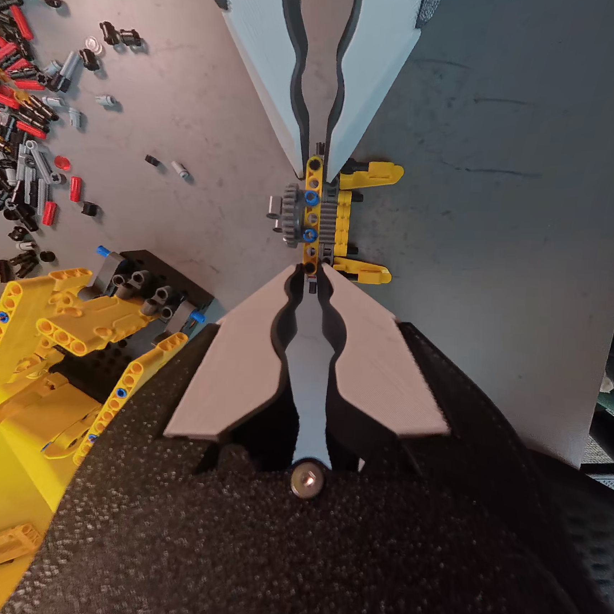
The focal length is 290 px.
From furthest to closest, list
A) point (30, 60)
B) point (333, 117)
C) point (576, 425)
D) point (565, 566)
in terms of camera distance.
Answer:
point (576, 425) → point (30, 60) → point (333, 117) → point (565, 566)

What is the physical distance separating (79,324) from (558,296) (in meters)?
0.270

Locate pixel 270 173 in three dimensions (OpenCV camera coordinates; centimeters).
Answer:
(-2.3, -8.5, 17.9)

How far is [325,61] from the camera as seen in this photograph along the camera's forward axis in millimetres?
161

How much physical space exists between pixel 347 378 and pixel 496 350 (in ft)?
0.543

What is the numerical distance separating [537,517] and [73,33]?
0.293 m

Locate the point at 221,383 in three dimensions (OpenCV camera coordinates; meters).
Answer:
(-0.022, 0.020, 0.077)

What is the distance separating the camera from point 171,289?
176 millimetres

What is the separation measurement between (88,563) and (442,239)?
197 millimetres

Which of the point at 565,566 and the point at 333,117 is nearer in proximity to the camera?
the point at 565,566

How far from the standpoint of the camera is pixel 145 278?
171 mm

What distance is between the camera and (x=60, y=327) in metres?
0.126

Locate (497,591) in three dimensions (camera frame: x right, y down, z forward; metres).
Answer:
(0.027, 0.040, 0.041)

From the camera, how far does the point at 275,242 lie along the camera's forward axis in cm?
18.9

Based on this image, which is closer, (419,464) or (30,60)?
(419,464)

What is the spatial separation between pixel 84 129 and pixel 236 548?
0.789ft

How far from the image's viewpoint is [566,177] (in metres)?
0.163

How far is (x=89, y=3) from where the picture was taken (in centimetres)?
16.4

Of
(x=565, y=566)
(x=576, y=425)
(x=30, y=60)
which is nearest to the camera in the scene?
(x=565, y=566)

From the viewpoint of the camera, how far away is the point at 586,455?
0.355 meters

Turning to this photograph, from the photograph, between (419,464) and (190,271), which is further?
(190,271)

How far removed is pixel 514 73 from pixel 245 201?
6.72 inches

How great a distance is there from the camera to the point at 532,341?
7.45 inches
